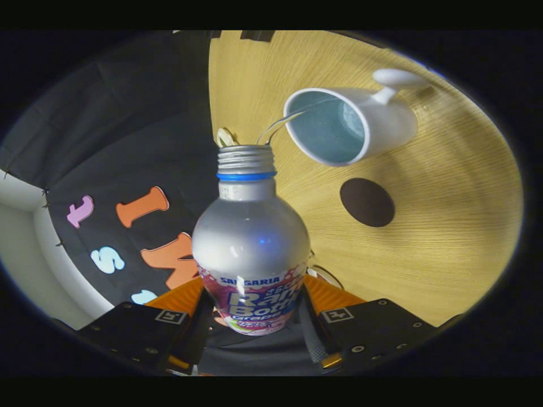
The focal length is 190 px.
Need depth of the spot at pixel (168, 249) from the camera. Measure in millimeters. 633
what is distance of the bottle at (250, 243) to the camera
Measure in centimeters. 7.8
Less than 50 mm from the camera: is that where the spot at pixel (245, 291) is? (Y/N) N
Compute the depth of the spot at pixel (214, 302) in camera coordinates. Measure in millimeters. 101
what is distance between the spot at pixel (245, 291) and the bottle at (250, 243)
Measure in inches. 1.2
